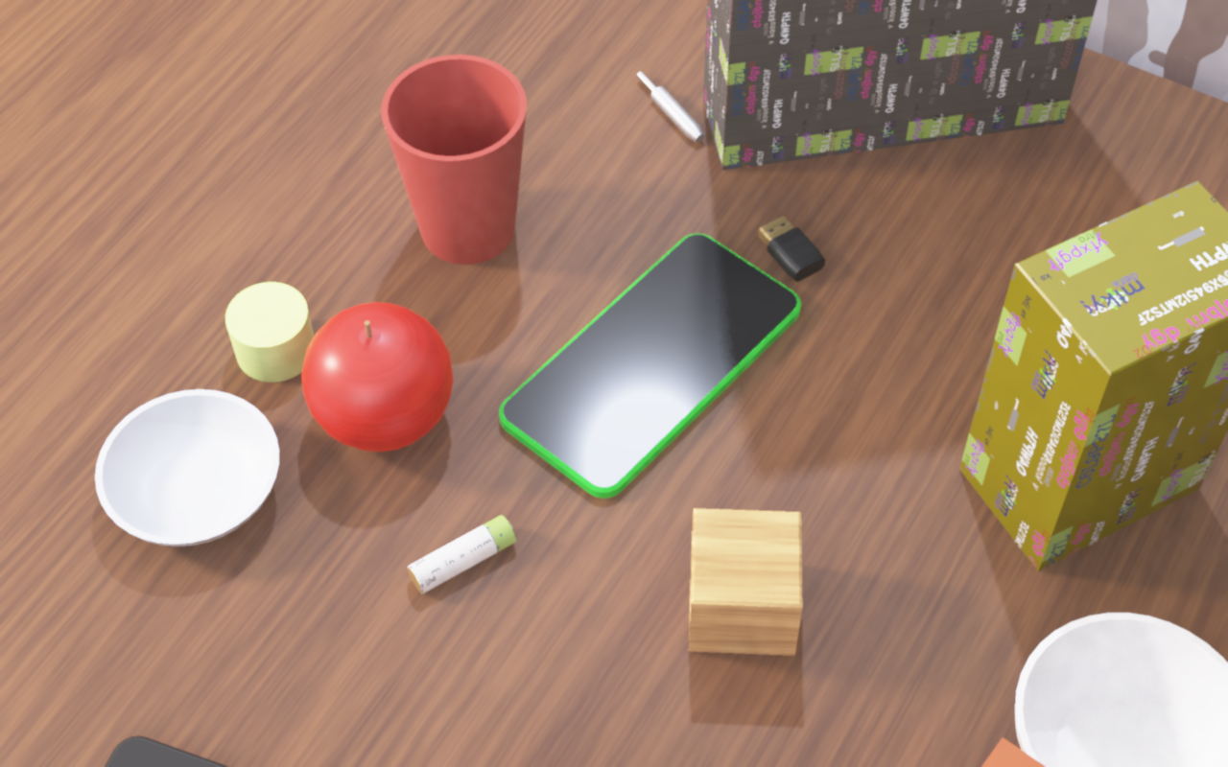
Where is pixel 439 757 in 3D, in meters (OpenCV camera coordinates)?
(-0.075, 0.162, 0.791)

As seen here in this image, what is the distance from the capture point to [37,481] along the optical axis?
2.867ft

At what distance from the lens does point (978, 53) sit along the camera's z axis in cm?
94.1

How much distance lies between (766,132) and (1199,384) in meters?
0.29

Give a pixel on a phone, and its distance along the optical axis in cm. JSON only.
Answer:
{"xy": [649, 364], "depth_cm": 89.9}

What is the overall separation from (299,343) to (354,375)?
0.07 m

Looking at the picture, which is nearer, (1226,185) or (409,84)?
(409,84)

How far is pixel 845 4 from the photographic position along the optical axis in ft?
2.94

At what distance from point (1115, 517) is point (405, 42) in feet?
1.57

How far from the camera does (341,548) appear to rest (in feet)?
2.79

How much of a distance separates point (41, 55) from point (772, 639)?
1.799ft

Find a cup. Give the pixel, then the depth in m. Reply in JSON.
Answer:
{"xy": [456, 124], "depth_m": 0.936}

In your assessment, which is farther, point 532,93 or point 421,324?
point 532,93

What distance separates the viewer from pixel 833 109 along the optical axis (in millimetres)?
958

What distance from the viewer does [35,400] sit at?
90.1cm

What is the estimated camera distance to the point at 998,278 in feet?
3.08

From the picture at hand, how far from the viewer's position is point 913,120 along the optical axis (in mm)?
975

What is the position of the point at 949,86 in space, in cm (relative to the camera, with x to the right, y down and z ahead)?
(17.6, -15.6, 95.9)

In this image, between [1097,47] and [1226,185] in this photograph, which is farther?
[1097,47]
